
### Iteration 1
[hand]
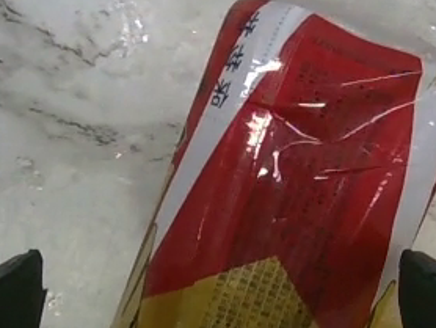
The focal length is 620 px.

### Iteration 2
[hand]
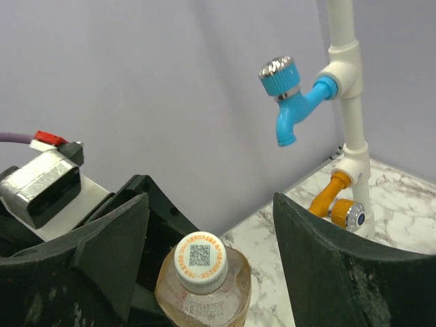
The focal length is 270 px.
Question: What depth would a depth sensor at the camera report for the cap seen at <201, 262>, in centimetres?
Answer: 14.2 cm

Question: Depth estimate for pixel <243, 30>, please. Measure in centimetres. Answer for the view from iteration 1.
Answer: 14.6 cm

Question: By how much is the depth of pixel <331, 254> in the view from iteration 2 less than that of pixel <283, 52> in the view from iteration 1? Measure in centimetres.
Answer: 7.3 cm

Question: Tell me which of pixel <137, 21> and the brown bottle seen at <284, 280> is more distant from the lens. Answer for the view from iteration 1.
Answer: pixel <137, 21>

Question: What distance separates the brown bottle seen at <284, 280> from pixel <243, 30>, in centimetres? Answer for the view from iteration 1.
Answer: 5.9 cm

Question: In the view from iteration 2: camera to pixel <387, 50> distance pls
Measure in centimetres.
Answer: 57.7 cm

